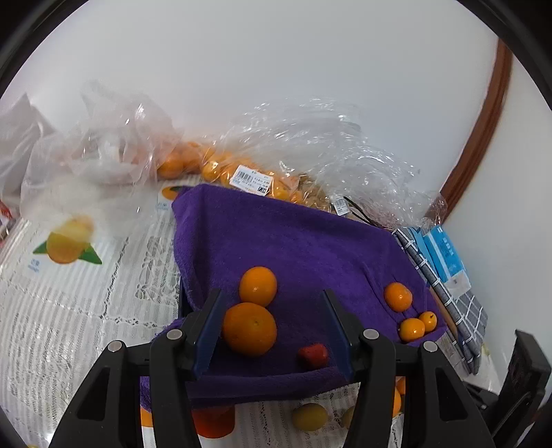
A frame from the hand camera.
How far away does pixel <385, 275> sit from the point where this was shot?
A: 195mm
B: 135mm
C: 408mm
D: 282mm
D
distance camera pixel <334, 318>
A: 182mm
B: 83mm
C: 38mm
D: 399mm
B
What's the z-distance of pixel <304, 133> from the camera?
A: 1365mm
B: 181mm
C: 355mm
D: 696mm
C
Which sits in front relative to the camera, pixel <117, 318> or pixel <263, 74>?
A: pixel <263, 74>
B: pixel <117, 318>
B
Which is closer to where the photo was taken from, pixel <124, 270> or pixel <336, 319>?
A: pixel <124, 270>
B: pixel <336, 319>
B
